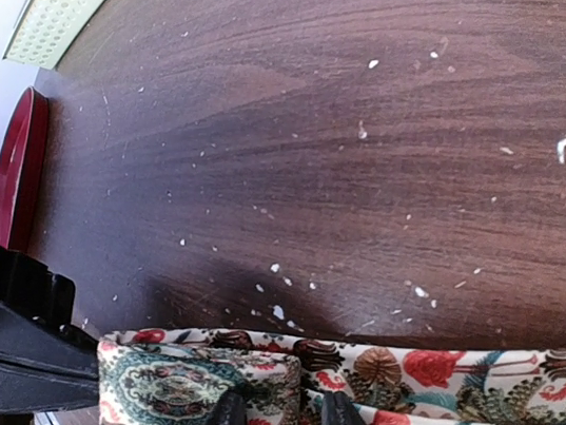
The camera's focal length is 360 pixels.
In this photo, of pixel (x=58, y=100) and pixel (x=370, y=323), the one closer to the camera is pixel (x=370, y=323).
The vector from pixel (x=58, y=100) to pixel (x=370, y=323) has a length of 0.424 m.
Measured point to point, pixel (x=76, y=274) and pixel (x=120, y=400) are 0.181 m apart.
